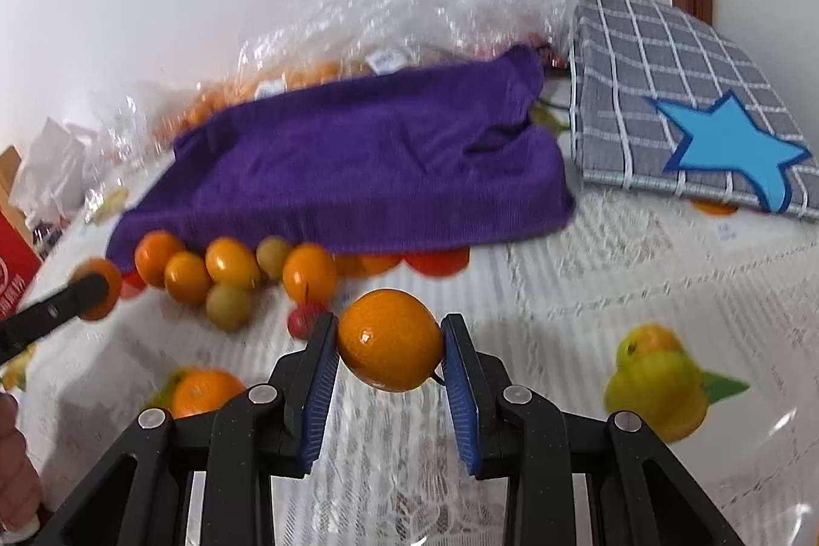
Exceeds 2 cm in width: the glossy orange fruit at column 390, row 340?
Yes

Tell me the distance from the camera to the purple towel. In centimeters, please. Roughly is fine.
28

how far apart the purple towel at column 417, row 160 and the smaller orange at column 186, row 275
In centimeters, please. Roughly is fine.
18

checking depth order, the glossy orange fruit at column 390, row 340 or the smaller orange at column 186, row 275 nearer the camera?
glossy orange fruit

